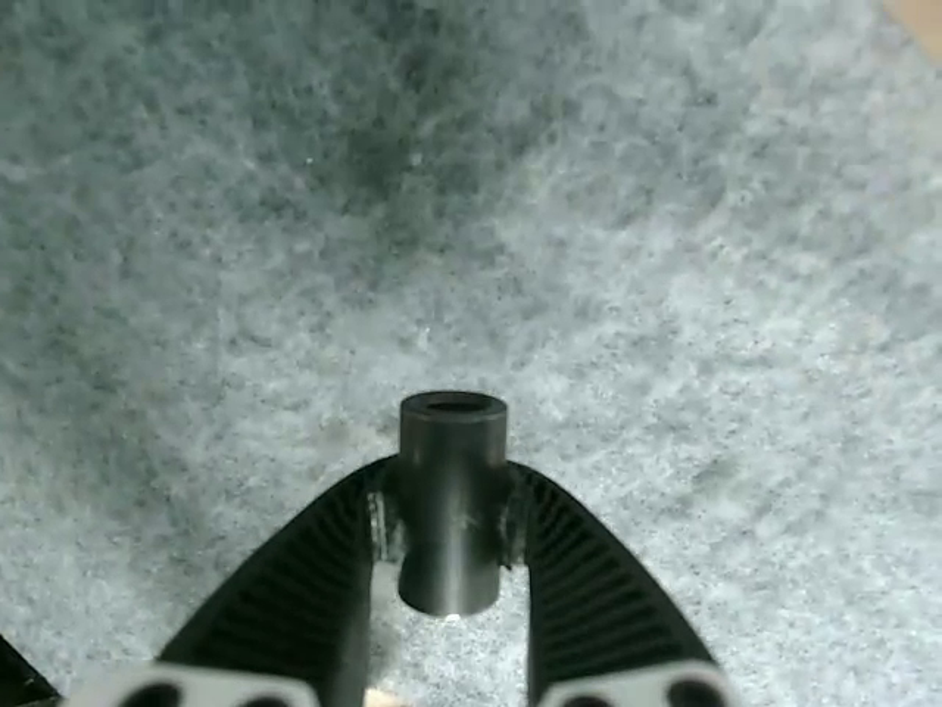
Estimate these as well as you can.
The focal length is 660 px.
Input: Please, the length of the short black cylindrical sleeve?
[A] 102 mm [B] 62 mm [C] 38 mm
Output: [C] 38 mm
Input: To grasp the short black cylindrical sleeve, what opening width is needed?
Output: 19 mm.
